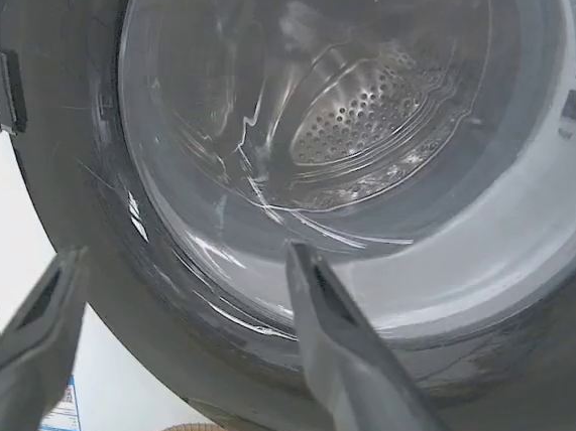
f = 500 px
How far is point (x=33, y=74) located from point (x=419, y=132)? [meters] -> 0.308
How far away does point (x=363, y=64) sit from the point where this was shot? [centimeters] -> 41.3
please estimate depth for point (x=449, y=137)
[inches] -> 17.1
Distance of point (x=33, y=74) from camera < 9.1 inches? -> no
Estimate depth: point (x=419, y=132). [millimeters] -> 434
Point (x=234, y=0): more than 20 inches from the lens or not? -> no
